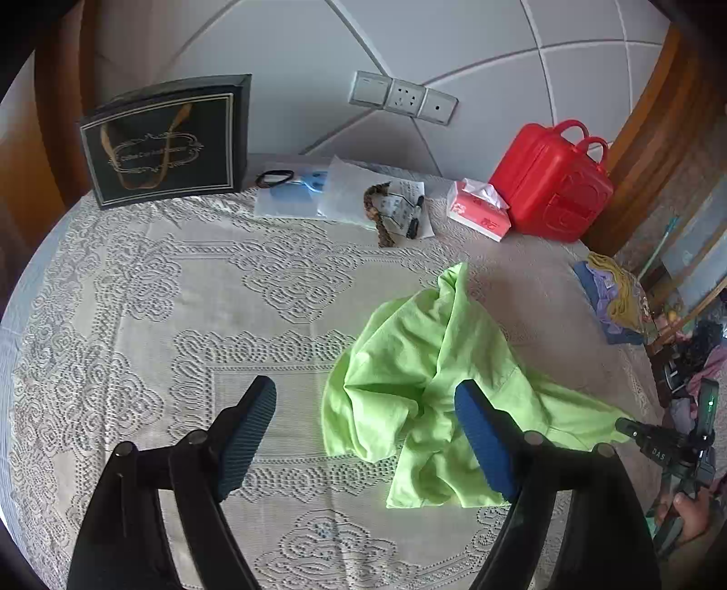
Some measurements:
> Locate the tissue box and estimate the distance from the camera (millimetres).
(x=477, y=213), 448 millimeters
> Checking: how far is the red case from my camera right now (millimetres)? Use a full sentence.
Along the camera's viewing axis, the red case is 393 millimeters out.
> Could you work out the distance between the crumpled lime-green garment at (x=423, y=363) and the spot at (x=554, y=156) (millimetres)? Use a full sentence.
distance from the crumpled lime-green garment at (x=423, y=363) to the spot at (x=554, y=156) is roughly 451 millimeters
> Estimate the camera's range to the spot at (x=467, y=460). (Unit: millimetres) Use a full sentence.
The distance from the camera to the spot at (x=467, y=460) is 243 millimeters.
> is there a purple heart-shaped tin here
No.
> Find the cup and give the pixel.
I can't find the cup in this picture.
